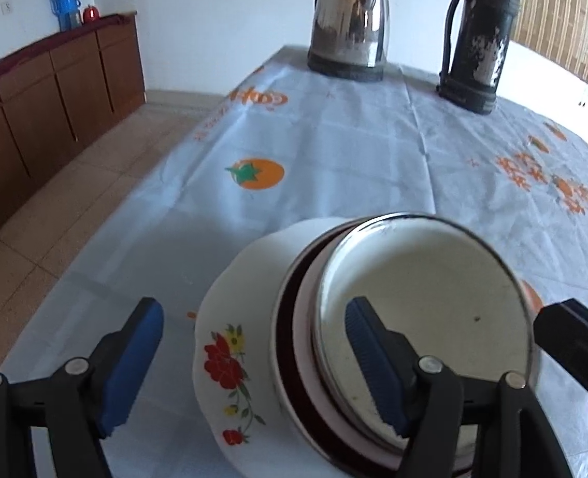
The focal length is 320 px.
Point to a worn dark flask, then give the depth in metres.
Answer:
[482,32], 0.413 metres

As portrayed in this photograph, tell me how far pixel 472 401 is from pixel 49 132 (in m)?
2.054

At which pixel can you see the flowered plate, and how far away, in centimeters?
[226,359], 14.5 centimeters

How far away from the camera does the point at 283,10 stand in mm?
1527

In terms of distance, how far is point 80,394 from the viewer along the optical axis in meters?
0.057

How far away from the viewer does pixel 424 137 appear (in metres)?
0.406

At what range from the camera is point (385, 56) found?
0.546 meters

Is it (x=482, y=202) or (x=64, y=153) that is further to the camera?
(x=64, y=153)

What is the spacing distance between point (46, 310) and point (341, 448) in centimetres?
21.9

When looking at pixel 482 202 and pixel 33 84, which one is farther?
pixel 33 84

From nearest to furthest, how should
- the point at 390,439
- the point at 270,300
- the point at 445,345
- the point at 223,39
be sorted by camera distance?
1. the point at 390,439
2. the point at 445,345
3. the point at 270,300
4. the point at 223,39

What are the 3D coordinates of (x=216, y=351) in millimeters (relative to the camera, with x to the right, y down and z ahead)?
(-37, 56, 145)

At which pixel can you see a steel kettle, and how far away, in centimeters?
(347, 22), 47.5 centimeters

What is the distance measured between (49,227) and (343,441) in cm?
169.1

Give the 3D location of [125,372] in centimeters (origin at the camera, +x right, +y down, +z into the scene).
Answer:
(-4.5, 3.8, 7.4)

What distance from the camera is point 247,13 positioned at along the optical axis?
157.8cm

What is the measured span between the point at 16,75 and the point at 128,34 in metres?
0.973

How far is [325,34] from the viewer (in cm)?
50.4

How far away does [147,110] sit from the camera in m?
2.102

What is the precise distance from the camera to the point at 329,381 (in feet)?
0.314
